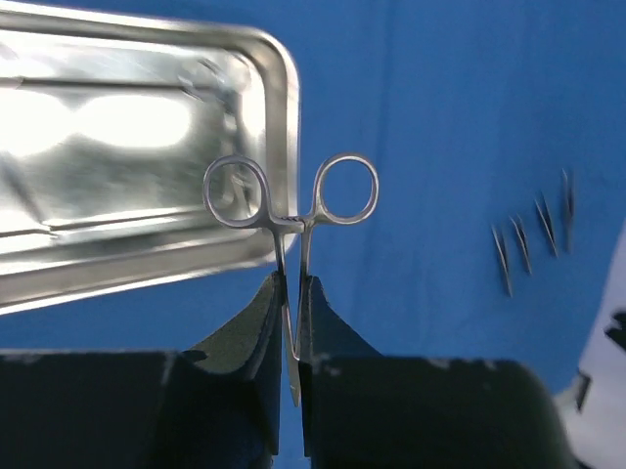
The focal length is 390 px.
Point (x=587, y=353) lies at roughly 82.8 centimeters from the camera.
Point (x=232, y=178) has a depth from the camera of 30.1 centimeters.
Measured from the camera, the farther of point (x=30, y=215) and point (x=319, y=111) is point (x=319, y=111).
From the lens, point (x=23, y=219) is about 24.2 centimeters away.
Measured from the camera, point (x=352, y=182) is 36.2 centimeters away.
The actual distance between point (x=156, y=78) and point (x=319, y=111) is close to 13.1 centimeters.
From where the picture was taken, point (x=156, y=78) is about 25.6 centimeters away.
